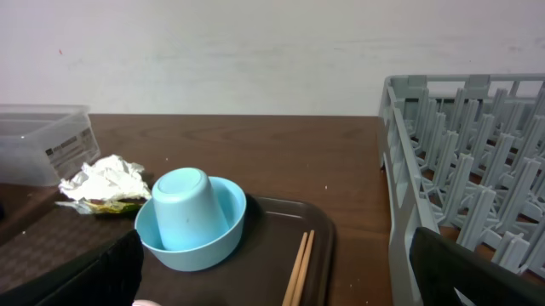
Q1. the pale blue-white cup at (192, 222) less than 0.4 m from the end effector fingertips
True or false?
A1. true

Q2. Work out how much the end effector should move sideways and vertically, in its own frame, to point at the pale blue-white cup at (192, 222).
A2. 0.076 m left, 0.101 m down

